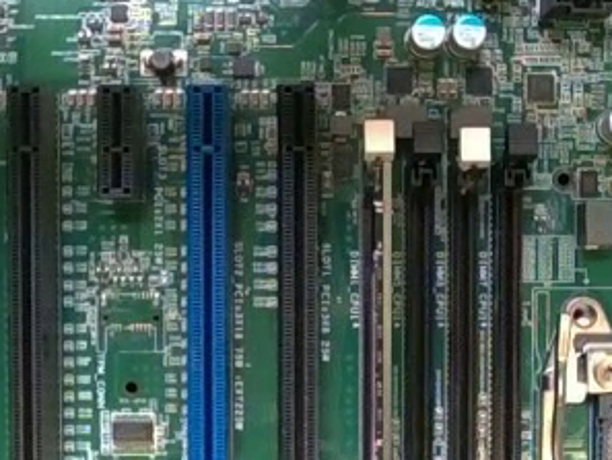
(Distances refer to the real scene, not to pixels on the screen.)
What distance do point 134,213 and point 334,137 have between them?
51 mm

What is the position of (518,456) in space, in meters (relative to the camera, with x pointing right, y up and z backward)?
(0.051, -0.054, -0.190)

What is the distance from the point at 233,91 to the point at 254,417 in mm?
78

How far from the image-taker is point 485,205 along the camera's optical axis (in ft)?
0.631

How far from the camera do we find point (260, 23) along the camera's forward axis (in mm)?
197

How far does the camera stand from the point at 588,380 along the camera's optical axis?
0.614 ft

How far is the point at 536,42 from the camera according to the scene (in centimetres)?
19.5

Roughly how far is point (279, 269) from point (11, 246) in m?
0.063

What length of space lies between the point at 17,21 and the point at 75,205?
0.046m

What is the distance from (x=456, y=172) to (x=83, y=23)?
9.5 centimetres

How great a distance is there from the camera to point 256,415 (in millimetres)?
193

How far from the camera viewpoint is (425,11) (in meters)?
0.196

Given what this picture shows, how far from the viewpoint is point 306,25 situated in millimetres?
196

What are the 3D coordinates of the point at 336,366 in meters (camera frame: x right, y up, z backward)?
(0.007, -0.033, -0.193)

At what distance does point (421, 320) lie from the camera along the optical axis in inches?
7.55

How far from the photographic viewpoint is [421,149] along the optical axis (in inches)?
6.94

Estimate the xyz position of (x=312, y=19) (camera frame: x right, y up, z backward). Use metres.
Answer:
(0.002, 0.050, -0.197)

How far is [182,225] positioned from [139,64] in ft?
0.130
